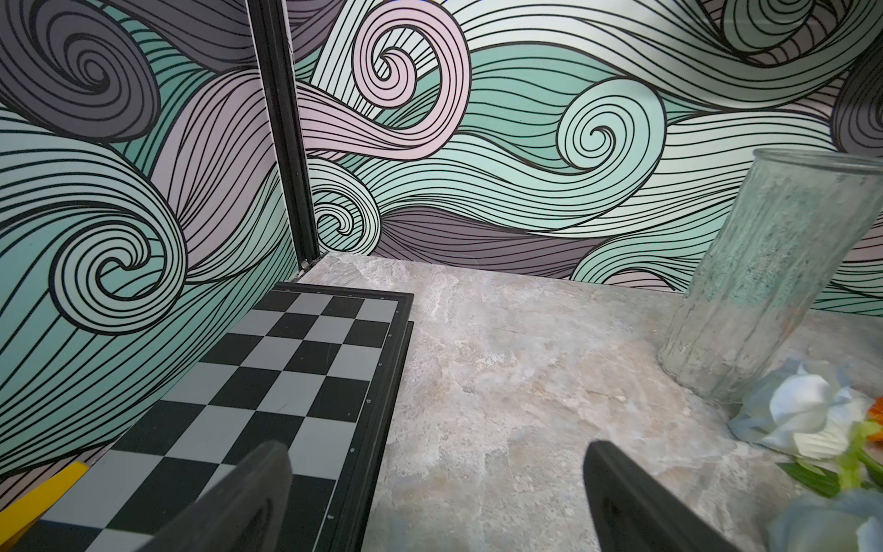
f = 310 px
- Does aligning the hand with the white rose near (801, 411) involve moving right?
= yes
- The smoky ribbed vase near (801, 248): left or right of the hand?
= right
- How far in the gripper's pointing direction does the smoky ribbed vase near (801, 248) lie beyond the fingertips in cm? Number only.
= 14.8
- How far ahead of your fingertips is the white rose near (801, 411), counting only the way the gripper faces in cm? Number only.
= 9.1
